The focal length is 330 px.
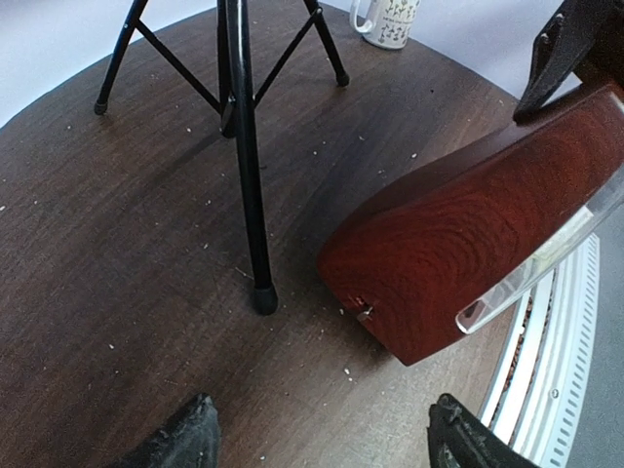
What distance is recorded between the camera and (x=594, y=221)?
0.417 feet

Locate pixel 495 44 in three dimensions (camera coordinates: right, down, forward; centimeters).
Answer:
(37.1, -42.2, 53.9)

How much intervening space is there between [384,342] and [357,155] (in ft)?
0.732

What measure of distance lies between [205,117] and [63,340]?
0.291 m

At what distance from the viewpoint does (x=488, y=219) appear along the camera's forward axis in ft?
0.490

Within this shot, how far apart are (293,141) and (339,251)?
0.643 feet

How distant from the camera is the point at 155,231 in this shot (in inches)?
10.99

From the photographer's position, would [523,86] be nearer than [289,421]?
No

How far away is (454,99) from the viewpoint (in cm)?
48.1

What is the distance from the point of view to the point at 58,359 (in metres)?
0.204

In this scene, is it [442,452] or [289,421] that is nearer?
[442,452]

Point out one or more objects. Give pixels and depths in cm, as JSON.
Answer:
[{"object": "metronome", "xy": [468, 224], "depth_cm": 15.7}, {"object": "tripod leg", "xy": [249, 175], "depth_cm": 20.4}, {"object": "patterned white mug", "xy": [385, 15], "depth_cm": 47.2}]

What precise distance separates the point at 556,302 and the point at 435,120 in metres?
0.298

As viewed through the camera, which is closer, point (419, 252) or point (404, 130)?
point (419, 252)

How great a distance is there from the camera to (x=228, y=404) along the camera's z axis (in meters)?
0.219

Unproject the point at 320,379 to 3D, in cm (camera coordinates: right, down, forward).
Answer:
(0.0, 10.5, 24.0)

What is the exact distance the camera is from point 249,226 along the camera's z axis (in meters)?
0.220

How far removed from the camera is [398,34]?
50.3 centimetres
